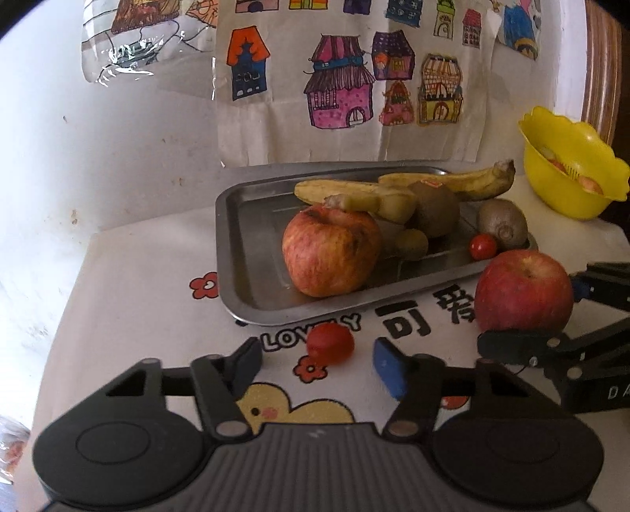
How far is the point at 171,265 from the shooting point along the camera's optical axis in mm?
233

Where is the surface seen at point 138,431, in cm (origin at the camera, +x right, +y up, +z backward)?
(-4.2, -3.7, -5.0)

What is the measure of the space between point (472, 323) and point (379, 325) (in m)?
0.069

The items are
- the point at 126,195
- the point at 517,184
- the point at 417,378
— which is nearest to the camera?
the point at 417,378

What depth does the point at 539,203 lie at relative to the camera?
342 mm

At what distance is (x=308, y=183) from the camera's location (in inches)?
11.25

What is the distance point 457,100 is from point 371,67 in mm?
142

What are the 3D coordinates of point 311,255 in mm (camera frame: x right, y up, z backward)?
(-4, 10, -170)

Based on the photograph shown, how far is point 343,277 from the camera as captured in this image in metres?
0.175

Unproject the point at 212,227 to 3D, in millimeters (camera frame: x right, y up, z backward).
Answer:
(-107, 46, -278)

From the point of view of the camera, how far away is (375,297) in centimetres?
18.7

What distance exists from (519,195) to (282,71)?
372 mm

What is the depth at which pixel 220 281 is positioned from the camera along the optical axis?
0.196 meters

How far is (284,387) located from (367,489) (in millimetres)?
115

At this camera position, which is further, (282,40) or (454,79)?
(454,79)

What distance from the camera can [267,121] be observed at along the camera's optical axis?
27.6 cm

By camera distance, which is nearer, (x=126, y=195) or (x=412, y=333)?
(x=412, y=333)

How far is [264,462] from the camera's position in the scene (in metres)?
0.048

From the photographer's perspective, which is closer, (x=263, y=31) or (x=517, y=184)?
(x=263, y=31)

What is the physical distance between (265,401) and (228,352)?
42 mm

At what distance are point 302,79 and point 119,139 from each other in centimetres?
20.9

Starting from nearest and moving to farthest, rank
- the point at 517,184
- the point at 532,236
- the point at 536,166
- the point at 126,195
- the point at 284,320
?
the point at 284,320 → the point at 532,236 → the point at 126,195 → the point at 536,166 → the point at 517,184

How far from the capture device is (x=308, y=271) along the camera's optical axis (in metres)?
0.174
